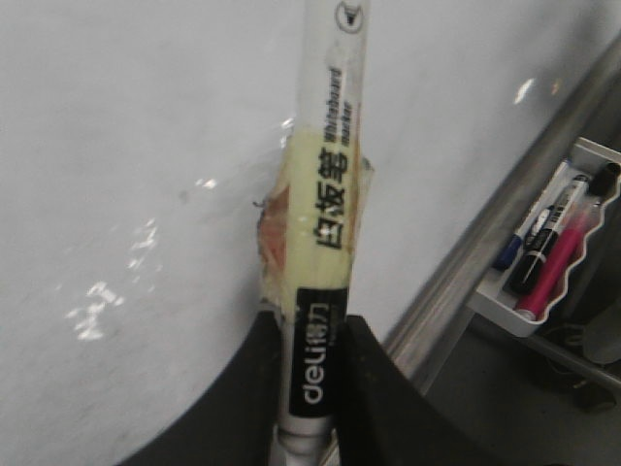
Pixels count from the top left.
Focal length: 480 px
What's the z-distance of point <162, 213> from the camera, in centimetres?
13.6cm

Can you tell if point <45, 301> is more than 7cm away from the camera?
yes

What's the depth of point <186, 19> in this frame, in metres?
0.144m

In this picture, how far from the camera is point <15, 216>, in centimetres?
11.7cm

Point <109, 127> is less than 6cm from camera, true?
no

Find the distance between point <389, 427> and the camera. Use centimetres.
7.0cm

